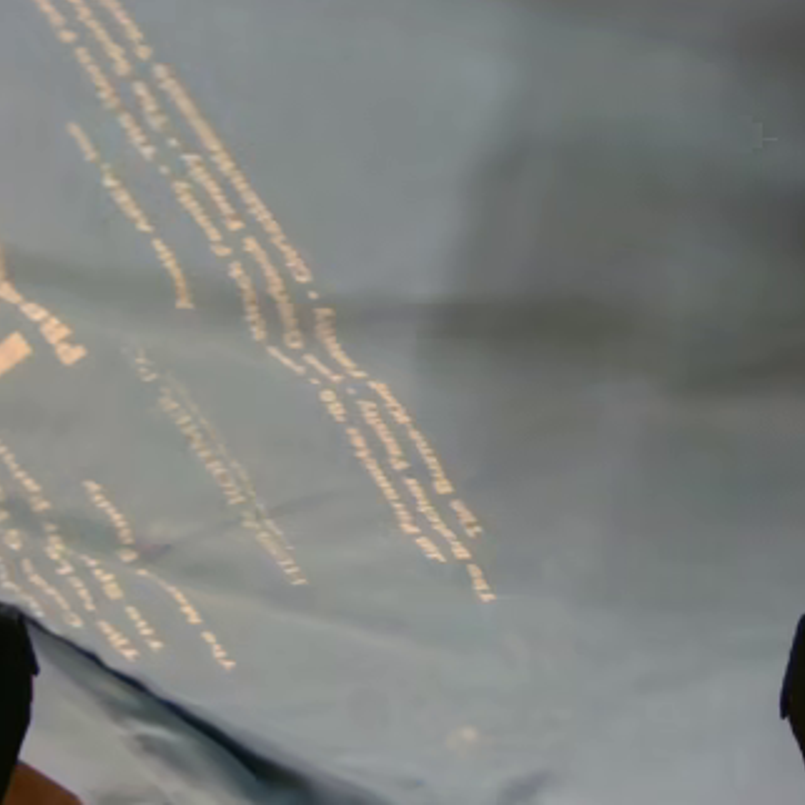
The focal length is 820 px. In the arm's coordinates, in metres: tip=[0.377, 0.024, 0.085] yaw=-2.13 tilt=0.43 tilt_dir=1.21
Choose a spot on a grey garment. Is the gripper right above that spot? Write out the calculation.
Grey garment: pixel (731, 176)
Where the gripper would land: (594, 322)
Error right in the image ~ 0.021 m
Error up in the image ~ 0.033 m
Image right, in the arm's axes = (cos(yaw), sin(yaw)) = (cos(-2.13), sin(-2.13)) = (-0.531, -0.848)
Image up, in the arm's axes = (-sin(yaw), cos(yaw)) = (0.848, -0.531)
Move = error right * image right + error up * image up = 0.021 * (-0.531, -0.848) + 0.033 * (0.848, -0.531) = (0.017, -0.035) m
New position = tip + move = (0.377, 0.024) + (0.017, -0.035) = (0.394, -0.011) m
Length of the move = sqrt(0.017**2 + (-0.035)**2) = 0.039 m
Lined up (within 0.02 m)? 0.039 >= 0.02, so no
